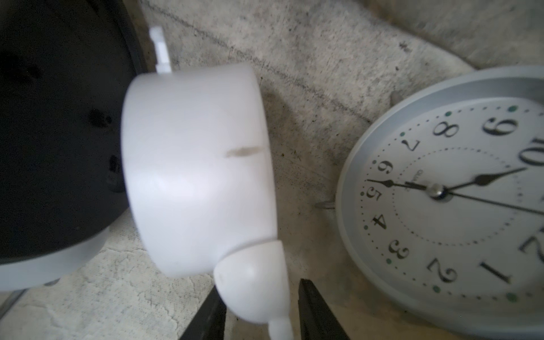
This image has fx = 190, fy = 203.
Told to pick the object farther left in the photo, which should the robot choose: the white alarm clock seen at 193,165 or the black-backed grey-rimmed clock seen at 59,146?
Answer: The black-backed grey-rimmed clock
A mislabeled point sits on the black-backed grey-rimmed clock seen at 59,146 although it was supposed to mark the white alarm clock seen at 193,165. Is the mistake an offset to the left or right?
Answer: Left
